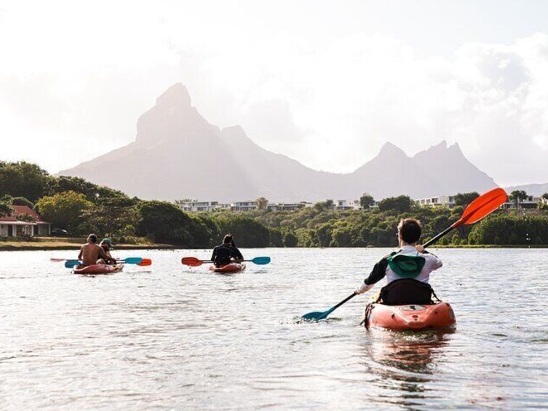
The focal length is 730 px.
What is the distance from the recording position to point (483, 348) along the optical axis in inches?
422

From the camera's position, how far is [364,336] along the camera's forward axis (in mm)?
12159

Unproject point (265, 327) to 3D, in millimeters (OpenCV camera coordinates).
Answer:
(-150, 2296, 13746)

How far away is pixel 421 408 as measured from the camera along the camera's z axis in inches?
274

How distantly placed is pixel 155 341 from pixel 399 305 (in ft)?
13.3

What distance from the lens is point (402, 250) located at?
1204 cm

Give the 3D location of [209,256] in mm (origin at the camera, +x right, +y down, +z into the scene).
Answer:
(-6202, 4882, 70222)

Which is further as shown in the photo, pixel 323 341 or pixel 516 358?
pixel 323 341

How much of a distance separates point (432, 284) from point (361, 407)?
22308 millimetres

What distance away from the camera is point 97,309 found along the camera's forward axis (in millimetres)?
17688

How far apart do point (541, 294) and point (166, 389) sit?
650 inches

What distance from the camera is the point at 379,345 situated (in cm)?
1094

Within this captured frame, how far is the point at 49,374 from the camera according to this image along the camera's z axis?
9.07m

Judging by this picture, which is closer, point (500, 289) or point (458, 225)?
point (458, 225)

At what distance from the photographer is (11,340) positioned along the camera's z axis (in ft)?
40.2

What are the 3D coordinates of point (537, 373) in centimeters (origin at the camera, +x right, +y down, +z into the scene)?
(315, 201, 871)

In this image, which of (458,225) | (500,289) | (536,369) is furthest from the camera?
(500,289)

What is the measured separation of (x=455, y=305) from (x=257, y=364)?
10.1m

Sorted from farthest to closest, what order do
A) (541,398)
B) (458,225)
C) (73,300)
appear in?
(73,300)
(458,225)
(541,398)

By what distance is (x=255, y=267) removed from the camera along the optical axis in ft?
143

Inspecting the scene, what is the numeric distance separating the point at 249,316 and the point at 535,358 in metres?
7.38

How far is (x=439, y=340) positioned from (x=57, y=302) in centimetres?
1157

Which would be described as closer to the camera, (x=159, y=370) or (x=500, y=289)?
(x=159, y=370)
